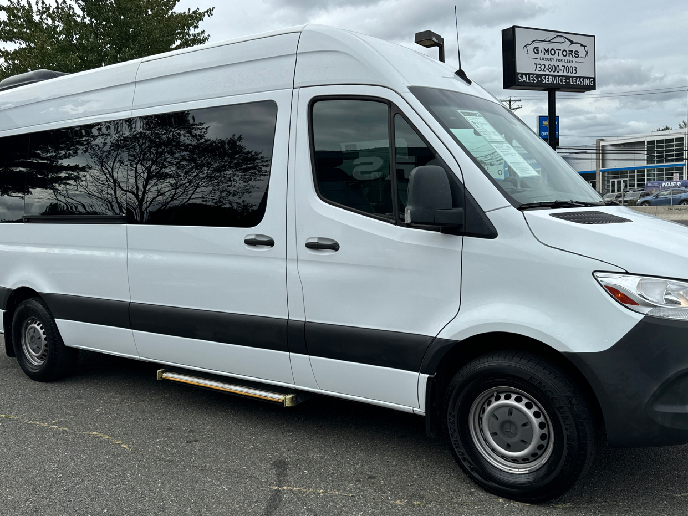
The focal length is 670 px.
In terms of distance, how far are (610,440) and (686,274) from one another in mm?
848

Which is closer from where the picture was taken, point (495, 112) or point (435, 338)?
point (435, 338)

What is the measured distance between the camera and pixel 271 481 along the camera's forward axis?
375cm

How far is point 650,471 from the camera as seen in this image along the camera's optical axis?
3.69m

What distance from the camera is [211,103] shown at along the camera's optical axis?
4579 millimetres

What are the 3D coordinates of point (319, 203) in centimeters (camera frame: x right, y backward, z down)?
(-14, -397, -32)

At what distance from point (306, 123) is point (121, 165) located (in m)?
1.82

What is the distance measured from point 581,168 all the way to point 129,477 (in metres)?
71.1

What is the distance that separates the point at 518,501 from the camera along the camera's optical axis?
3.42 metres

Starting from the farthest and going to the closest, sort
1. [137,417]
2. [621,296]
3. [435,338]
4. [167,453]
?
[137,417]
[167,453]
[435,338]
[621,296]

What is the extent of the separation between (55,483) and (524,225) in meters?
2.96

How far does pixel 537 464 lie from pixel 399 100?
2.05 metres

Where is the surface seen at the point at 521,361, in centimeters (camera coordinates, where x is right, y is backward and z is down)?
(88, -330, 51)

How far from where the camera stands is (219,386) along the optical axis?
458 cm

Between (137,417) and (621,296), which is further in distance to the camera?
(137,417)

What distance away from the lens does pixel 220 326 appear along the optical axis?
4489 mm

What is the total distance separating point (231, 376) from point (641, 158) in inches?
2928

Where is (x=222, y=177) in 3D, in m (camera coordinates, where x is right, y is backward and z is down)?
(-0.80, -4.49, -0.53)

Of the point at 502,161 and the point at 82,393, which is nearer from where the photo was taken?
the point at 502,161

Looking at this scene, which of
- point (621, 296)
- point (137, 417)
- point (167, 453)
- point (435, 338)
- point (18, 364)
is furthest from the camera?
point (18, 364)

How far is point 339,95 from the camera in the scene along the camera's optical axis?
13.0ft

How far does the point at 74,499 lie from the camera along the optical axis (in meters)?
3.62

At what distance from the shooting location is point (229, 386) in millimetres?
4548
